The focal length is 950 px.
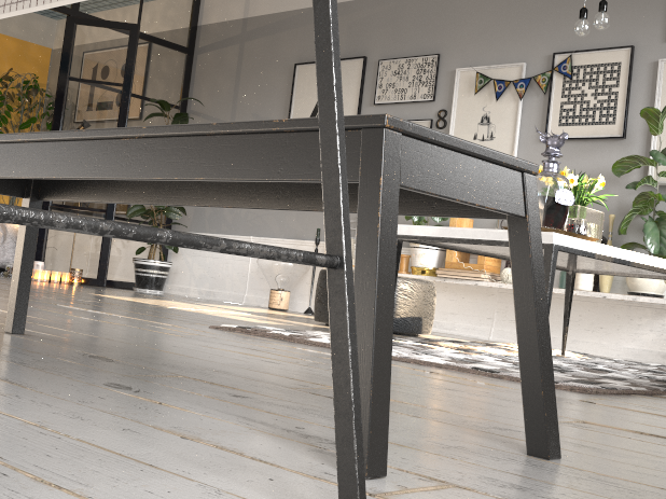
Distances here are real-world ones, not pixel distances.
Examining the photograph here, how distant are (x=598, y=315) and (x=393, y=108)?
2368 millimetres

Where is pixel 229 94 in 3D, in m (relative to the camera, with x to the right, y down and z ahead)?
(-0.97, -1.44, 8.82)

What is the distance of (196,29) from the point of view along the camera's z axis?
925 cm

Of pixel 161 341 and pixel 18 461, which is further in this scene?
pixel 161 341

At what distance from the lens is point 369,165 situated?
4.09ft

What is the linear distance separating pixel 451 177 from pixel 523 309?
0.28 metres

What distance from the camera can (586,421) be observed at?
210cm

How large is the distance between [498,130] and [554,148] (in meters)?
3.27

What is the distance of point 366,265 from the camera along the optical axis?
1.21 meters

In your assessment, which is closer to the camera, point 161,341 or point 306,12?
point 161,341

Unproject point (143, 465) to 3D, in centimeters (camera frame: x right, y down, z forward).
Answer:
(-21, 24, 108)

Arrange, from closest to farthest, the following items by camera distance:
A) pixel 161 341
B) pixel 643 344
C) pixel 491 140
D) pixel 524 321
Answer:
pixel 524 321 < pixel 161 341 < pixel 643 344 < pixel 491 140

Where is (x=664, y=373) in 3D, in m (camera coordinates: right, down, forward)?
(1.48, 0.55, 4.30)

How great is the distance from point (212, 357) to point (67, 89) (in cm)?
619

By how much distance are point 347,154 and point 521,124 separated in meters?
5.57

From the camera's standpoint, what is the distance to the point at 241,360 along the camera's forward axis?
8.58 ft

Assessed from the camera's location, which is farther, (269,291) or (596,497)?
(269,291)

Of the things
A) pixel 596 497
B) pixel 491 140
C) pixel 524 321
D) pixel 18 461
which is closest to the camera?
pixel 18 461

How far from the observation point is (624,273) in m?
4.53

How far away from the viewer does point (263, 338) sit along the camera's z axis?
12.2ft

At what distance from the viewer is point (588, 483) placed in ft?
4.28

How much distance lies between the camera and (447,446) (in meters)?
1.48

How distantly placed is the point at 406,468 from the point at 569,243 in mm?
2307
